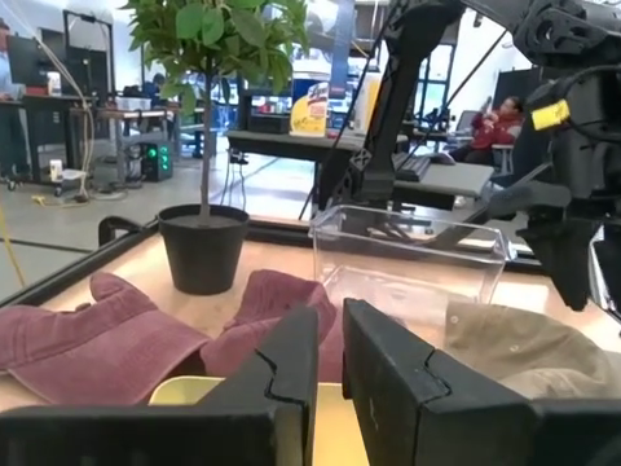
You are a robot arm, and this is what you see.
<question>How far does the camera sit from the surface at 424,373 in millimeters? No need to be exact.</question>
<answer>67mm</answer>
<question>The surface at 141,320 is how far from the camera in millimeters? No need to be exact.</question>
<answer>387mm</answer>
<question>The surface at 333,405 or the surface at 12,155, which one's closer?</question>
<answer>The surface at 333,405</answer>
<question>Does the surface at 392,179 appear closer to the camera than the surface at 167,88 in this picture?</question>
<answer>No</answer>
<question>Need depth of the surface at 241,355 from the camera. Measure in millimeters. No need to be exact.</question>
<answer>363mm</answer>
